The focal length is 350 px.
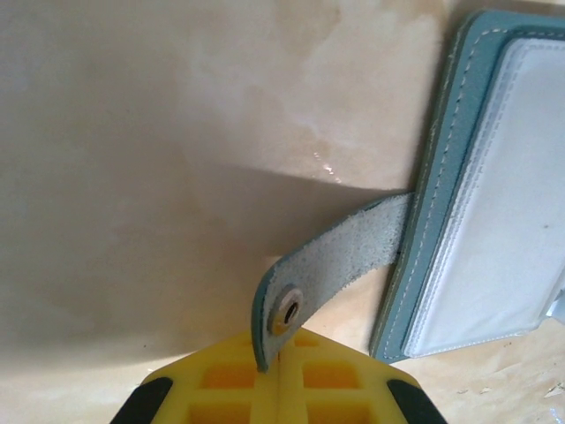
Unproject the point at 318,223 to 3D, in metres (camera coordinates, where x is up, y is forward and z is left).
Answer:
(-0.002, 0.086, -0.010)

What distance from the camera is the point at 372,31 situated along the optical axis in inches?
2.68

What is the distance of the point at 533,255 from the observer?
102 mm

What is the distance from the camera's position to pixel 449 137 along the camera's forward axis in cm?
7.9

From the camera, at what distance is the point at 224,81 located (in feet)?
0.210

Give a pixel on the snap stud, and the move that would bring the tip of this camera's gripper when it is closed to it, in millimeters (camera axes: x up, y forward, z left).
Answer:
(289, 310), offset (13, -18, -2)

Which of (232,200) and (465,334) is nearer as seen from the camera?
(232,200)

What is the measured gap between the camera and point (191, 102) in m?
0.064

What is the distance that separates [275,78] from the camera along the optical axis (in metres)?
0.067

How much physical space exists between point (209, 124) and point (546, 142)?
0.080m

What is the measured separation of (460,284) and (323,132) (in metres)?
0.063

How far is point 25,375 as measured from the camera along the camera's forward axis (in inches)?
3.18

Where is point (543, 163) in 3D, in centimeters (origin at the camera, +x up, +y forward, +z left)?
(1.3, 8.6, -6.7)

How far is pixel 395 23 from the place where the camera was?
2.70 inches

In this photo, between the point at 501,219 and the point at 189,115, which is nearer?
the point at 189,115

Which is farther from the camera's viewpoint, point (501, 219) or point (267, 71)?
point (501, 219)

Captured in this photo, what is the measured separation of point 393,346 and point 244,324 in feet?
0.163

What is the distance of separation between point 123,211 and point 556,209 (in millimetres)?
112
